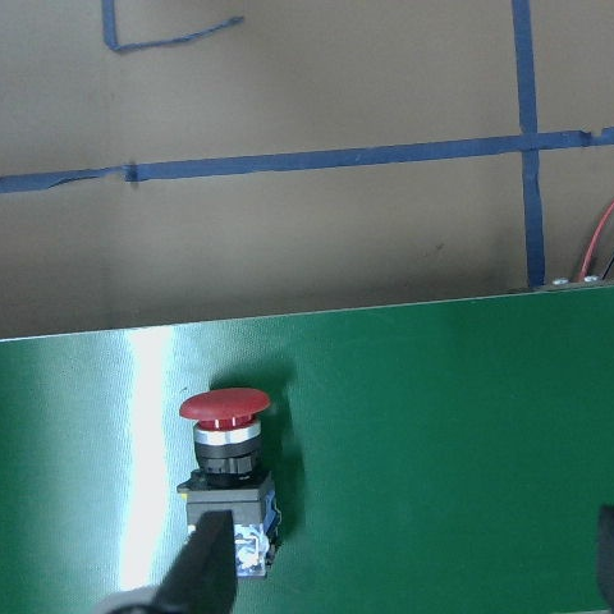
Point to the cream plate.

I can't find the cream plate in this picture.

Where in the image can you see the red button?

(x=224, y=472)

